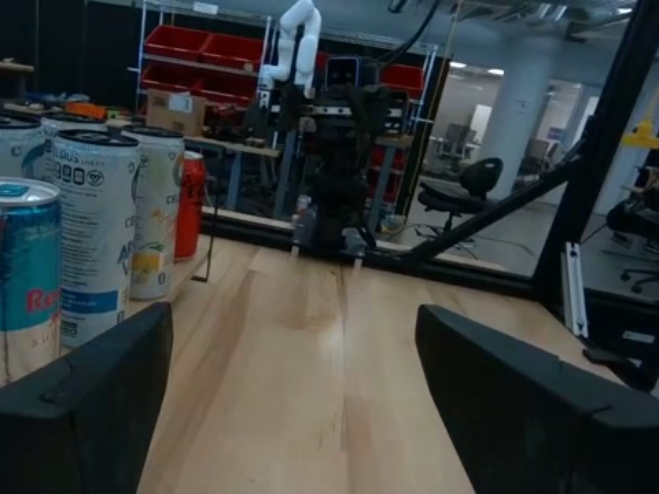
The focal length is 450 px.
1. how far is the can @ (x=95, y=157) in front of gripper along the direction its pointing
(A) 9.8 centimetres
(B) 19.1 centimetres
B
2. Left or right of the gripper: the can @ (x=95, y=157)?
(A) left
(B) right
A
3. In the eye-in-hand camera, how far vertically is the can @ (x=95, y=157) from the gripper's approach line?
up: 1.5 centimetres
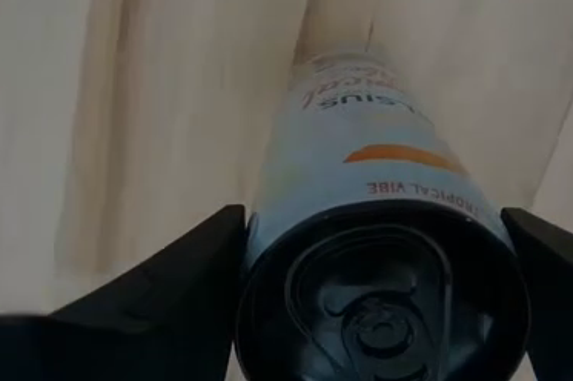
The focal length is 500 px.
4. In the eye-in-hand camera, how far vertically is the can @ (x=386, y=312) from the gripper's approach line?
down: 0.5 centimetres
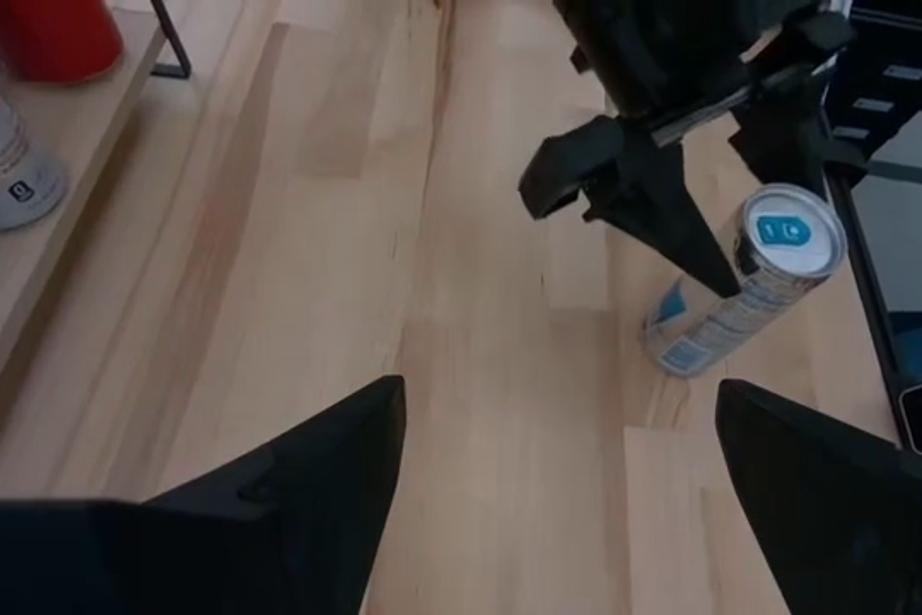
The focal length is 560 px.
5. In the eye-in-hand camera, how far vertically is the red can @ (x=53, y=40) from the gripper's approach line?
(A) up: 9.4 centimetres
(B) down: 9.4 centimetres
A
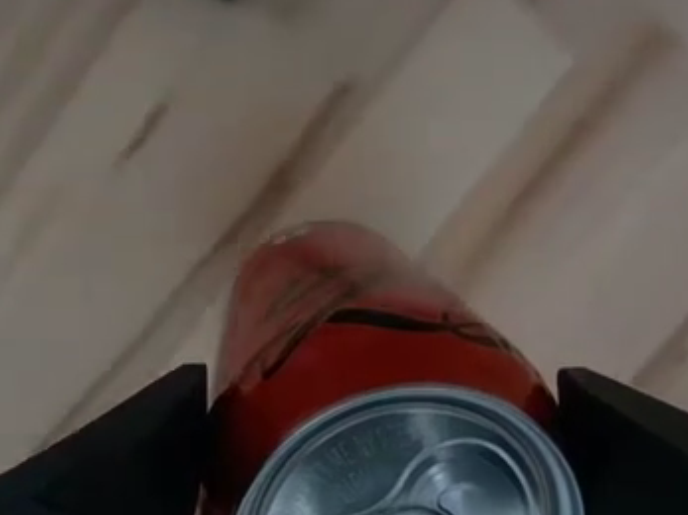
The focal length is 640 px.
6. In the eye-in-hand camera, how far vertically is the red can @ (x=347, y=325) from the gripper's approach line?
up: 1.8 centimetres
